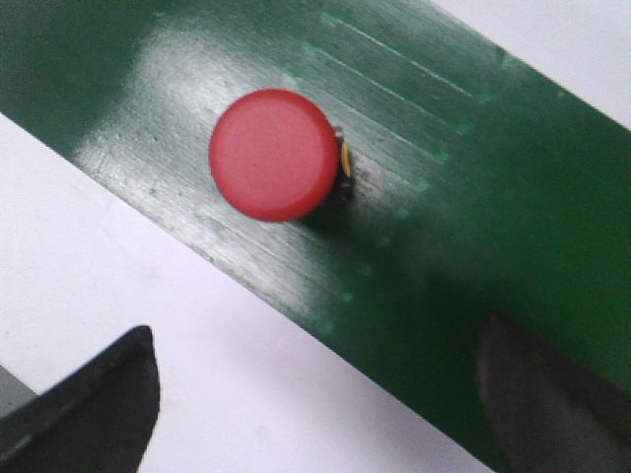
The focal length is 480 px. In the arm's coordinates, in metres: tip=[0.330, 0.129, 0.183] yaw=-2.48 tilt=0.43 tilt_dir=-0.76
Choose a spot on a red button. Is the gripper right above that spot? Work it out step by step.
Red button: pixel (274, 153)
Where the gripper would land: (333, 314)
Error right in the picture ≈ -0.010 m
Error up in the picture ≈ 0.051 m
Picture right, in the arm's axes = (cos(yaw), sin(yaw)) = (cos(-2.48), sin(-2.48)) = (-0.789, -0.614)
Picture up, in the arm's axes = (-sin(yaw), cos(yaw)) = (0.614, -0.789)
Move = error right × picture right + error up × picture up = -0.010 × (-0.789, -0.614) + 0.051 × (0.614, -0.789) = (0.039, -0.034) m
Goal = tip + move = (0.330, 0.129) + (0.039, -0.034) = (0.369, 0.095) m
Distance to move = √(0.039² + (-0.034)²) = 0.052 m
Lined up (within 0.02 m)? 0.052 ≥ 0.02, so no
